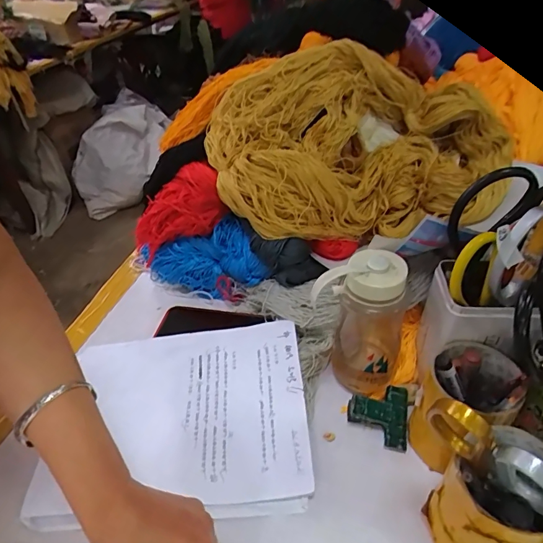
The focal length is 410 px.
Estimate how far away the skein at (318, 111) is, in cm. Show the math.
Edge pixels: (204, 148), (513, 142)
Actual size ≈ 41.8 cm
Size in pixels = √((513 − 204)² + (148 − 142)²) = 309 px
Distance from the camera = focal length × actual size ÷ size in pixels = 410 × 41.8 ÷ 309 = 55.5 cm
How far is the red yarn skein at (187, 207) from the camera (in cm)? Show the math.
Edge pixels: (137, 249), (216, 171)
Actual size ≈ 16.6 cm
Size in pixels = √((216 − 137)² + (249 − 171)²) = 111 px
Distance from the camera = focal length × actual size ÷ size in pixels = 410 × 16.6 ÷ 111 = 61.3 cm
